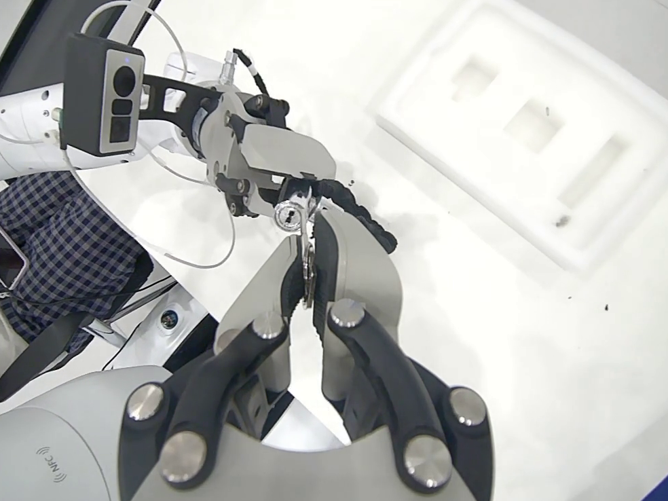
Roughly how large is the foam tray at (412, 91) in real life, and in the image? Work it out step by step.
Physical size ≈ 32.2 cm
Edges: (430, 39), (646, 209)
Apparent size = √((646 - 430)² + (209 - 39)²) = 275 px
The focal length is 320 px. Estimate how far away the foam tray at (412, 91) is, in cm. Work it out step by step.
Depth = focal length × physical size / apparent size = 320 × 32.2 / 275 = 37.5 cm
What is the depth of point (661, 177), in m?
0.330
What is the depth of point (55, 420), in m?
0.331
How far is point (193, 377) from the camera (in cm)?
7.2
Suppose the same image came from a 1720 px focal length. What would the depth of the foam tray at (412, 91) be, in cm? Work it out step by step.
Depth = focal length × physical size / apparent size = 1720 × 32.2 / 275 = 201.4 cm
